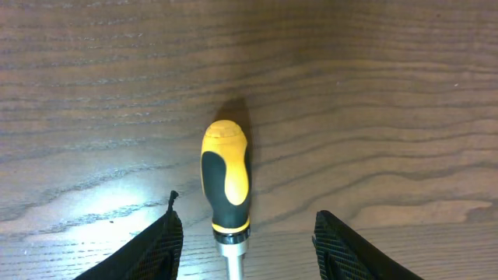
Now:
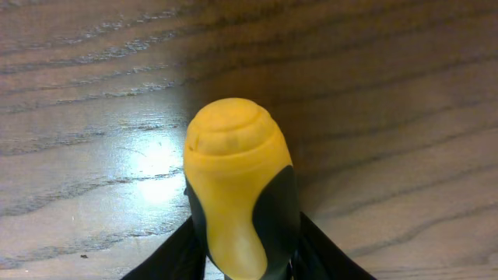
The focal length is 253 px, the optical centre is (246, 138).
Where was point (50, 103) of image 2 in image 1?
[120, 124]
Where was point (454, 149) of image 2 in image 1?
[316, 155]
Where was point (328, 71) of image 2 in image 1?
[253, 115]
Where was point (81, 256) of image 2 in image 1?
[110, 221]
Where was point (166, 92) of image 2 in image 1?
[179, 121]
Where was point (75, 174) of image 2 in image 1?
[121, 164]
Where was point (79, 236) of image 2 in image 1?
[109, 207]
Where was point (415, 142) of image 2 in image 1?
[297, 150]
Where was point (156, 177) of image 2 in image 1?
[166, 167]
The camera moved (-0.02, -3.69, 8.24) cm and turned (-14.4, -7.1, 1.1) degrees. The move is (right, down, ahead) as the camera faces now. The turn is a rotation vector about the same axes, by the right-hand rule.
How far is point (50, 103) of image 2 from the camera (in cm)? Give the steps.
In image 1: (120, 124)
Lens distortion: small
With the camera's turn undone = (120, 124) rotated by (14.4, 7.1, -1.1) degrees = (152, 63)
Parallax in x = 152 − 50 = 102 px
Pixels from centre = 152 − 246 = -94 px
Depth = (focal length × move right − pixels from centre × move ahead) / parallax = (253 × (-0.02) − (-94) × 8.24) / 102 = (-5.06 − (-774.56)) / 102 = 769.5 / 102 = 7.5 cm
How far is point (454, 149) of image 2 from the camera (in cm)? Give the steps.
In image 1: (316, 155)
Lens distortion: small
With the camera's turn undone = (316, 155) rotated by (14.4, 7.1, -1.1) degrees = (352, 88)
Parallax in x = 352 − 454 = -102 px
Pixels from centre = 352 − 246 = 106 px
Depth = (focal length × move right − pixels from centre × move ahead) / parallax = (253 × (-0.02) − 106 × 8.24) / (-102) = (-5.06 − 873.44) / (-102) = -878.5 / (-102) = 8.6 cm
